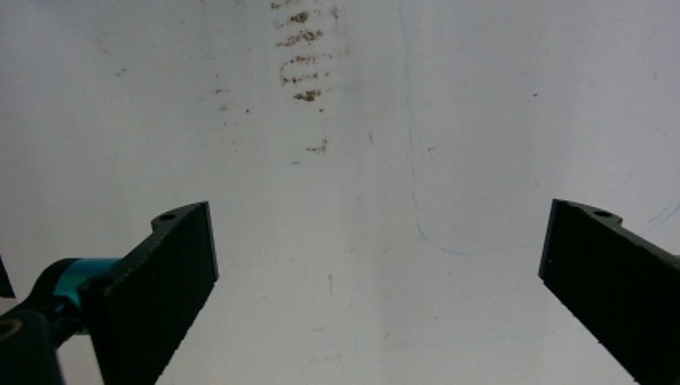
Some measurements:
Query: camera to the spot at pixel 124,108 distance pls
Give it in cm.
Result: roughly 22.3 centimetres
Query: From the viewpoint of this shot, is the spot at pixel 477,61 under 30 centimetres away? (yes/no)
Result: yes
Query: Is the spot at pixel 429,52 farther from the camera than the spot at pixel 595,233, or is it the other way around?
Result: the spot at pixel 429,52
Query: need distance the spot at pixel 124,108 to the spot at pixel 89,137
Give it in cm.
Result: roughly 3.3 centimetres
